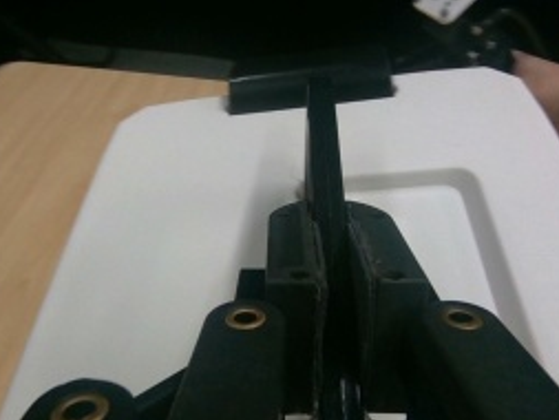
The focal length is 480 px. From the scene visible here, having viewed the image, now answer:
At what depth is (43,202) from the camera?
1.385 ft

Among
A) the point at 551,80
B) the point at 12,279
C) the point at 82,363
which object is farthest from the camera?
the point at 551,80

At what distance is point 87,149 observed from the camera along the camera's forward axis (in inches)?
18.56

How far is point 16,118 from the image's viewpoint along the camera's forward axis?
50.5 centimetres

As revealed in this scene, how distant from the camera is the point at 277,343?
0.066 m

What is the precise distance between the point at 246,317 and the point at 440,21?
36.6cm

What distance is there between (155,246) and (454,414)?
171 millimetres

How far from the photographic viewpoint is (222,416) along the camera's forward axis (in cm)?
5.3

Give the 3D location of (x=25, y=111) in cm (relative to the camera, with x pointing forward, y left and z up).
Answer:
(51.3, 27.2, 10.5)

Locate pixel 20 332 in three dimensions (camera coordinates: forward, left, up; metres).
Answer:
(0.336, 0.185, -0.088)

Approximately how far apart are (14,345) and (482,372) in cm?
35.1

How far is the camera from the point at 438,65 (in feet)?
1.383

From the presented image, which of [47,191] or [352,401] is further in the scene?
[47,191]

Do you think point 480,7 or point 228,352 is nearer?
point 228,352

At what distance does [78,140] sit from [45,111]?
0.069m

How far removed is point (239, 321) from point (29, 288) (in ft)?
1.131

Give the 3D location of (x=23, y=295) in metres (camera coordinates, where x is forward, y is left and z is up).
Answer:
(0.357, 0.194, -0.064)

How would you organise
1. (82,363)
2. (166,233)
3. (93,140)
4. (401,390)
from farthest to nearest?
(93,140)
(166,233)
(82,363)
(401,390)

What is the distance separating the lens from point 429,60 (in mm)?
427

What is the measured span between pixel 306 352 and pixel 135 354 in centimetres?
11.7

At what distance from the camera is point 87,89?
0.540 m

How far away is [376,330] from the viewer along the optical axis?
7.8 centimetres

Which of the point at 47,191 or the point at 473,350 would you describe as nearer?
the point at 473,350
